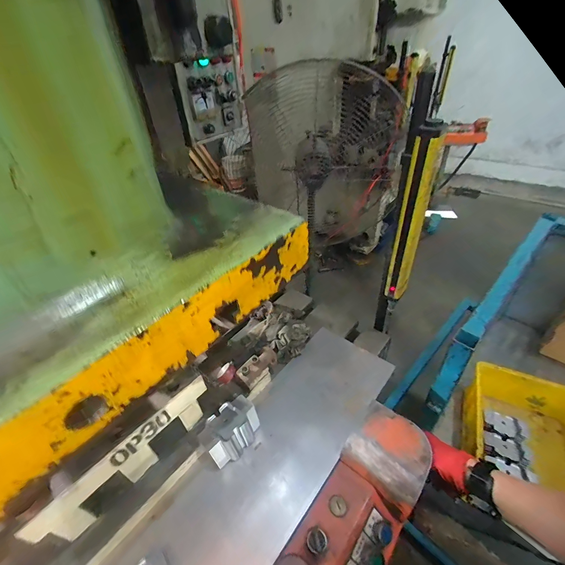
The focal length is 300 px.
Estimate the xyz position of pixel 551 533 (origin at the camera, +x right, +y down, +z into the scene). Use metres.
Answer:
(0.349, 0.326, 0.387)

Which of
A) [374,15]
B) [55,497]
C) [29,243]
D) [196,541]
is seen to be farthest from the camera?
[374,15]

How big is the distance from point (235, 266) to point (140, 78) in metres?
0.382

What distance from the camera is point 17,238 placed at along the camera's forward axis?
0.231 metres

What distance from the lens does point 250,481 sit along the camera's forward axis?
519mm

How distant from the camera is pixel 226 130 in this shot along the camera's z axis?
34.16 inches

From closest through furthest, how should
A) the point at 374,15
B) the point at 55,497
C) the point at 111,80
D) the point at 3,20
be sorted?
1. the point at 3,20
2. the point at 111,80
3. the point at 55,497
4. the point at 374,15

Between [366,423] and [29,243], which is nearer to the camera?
[29,243]

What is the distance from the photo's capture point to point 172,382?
0.509 m

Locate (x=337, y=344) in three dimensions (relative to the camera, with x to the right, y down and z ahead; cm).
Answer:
(13.2, 15.0, 71.8)

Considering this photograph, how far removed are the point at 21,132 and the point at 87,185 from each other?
0.175 feet

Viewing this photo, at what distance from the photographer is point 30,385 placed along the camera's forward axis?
0.721ft

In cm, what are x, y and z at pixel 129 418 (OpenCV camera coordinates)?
(-24.1, 21.3, 46.9)

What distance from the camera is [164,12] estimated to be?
0.415 metres

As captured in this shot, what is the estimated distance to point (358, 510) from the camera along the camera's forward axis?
48.3 cm

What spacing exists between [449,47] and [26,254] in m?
2.361

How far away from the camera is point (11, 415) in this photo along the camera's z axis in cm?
20.4

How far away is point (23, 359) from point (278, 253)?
259 mm

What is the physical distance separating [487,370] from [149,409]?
0.850 m

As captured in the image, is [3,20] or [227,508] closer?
[3,20]

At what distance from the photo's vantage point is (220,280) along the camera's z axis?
1.016 ft

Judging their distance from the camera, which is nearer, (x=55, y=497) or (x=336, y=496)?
(x=55, y=497)

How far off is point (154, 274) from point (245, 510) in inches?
16.96
